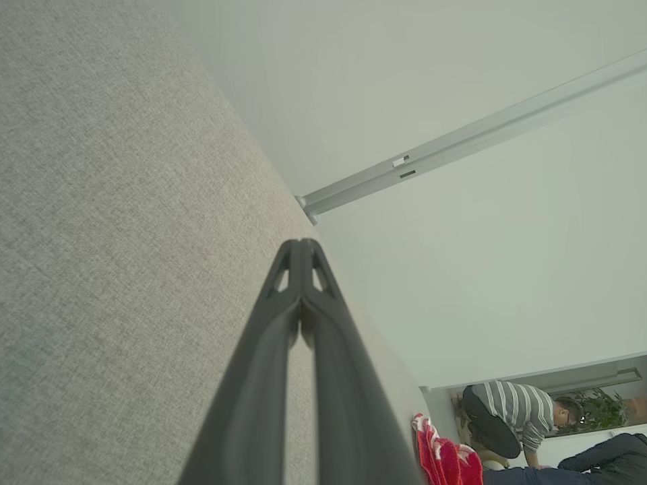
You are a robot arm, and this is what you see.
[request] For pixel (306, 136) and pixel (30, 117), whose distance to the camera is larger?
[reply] pixel (306, 136)
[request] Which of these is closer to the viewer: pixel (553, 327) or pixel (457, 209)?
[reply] pixel (457, 209)
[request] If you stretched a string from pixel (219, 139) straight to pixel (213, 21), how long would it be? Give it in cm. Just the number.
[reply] 37.1
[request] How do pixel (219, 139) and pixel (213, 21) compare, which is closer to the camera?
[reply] pixel (219, 139)
